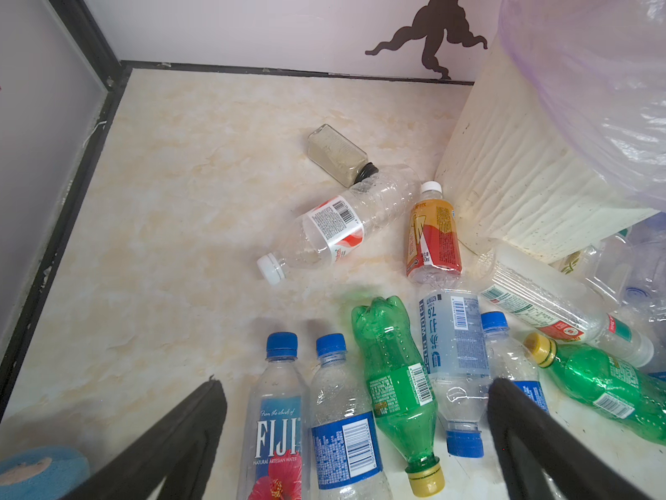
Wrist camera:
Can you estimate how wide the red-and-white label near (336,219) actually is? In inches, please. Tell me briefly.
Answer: 1.8 inches wide.
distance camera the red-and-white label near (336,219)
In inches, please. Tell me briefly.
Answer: Roughly 12.4 inches from the viewpoint.
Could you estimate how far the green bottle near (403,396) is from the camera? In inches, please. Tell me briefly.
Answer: Roughly 9.7 inches from the viewpoint.
